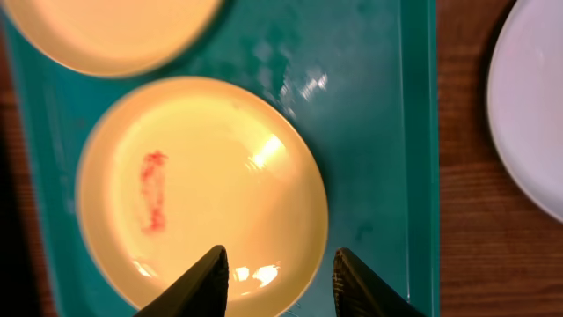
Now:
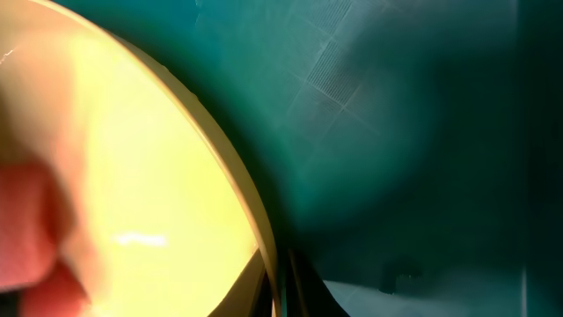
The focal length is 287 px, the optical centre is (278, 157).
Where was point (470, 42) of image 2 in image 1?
[391, 142]
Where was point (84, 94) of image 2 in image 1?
[215, 135]
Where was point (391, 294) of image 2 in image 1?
[359, 239]
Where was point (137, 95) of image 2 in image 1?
[252, 141]
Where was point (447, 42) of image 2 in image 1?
[384, 141]
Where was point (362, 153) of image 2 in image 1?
[352, 177]
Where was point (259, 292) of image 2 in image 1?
on the gripper
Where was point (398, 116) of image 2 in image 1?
[367, 164]
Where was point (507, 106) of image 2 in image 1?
[402, 164]
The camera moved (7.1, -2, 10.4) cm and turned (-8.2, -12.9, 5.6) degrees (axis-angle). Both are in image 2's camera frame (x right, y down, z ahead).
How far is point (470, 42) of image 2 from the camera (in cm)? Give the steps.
In image 1: (391, 142)
Lens distortion: small
Corrected for the turn = (391, 142) rotated by (8.2, 12.9, -5.6) degrees = (474, 79)
Parallax in y = 79 - 42 = 37 px
Pixels from centre = 79 - 157 = -78 px
Depth = (focal length * move down - pixels from centre * move ahead) / parallax = (287 * (-2) - (-78) * 10.4) / 37 = (-574 - (-811.2)) / 37 = 237.2 / 37 = 6.4 cm
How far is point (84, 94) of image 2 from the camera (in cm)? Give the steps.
In image 1: (215, 135)
Lens distortion: small
Corrected for the turn = (215, 135) rotated by (8.2, 12.9, -5.6) degrees = (276, 97)
Parallax in x = 276 - 84 = 192 px
Pixels from centre = 276 - 278 = -2 px
Depth = (focal length * move right - pixels from centre * move ahead) / parallax = (287 * 7.1 - (-2) * 10.4) / 192 = (2037.7 - (-20.8)) / 192 = 2058.5 / 192 = 10.7 cm
